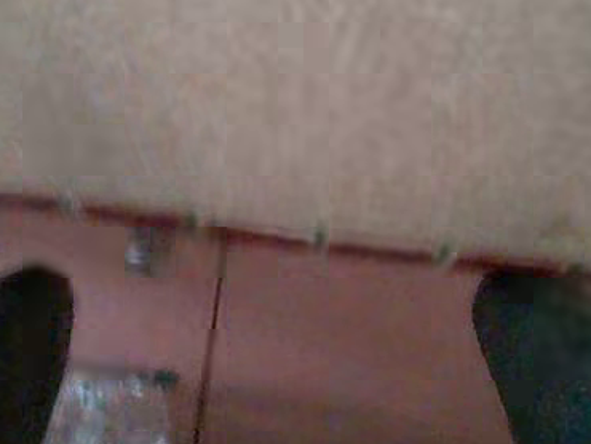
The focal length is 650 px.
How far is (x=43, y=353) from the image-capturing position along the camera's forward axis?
8.4 centimetres

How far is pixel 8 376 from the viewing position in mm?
71

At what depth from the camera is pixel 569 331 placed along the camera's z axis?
0.260 feet

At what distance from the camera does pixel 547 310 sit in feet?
0.28

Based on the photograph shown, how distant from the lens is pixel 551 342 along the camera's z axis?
82 millimetres

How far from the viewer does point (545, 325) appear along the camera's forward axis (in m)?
0.08

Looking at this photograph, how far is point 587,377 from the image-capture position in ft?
0.24
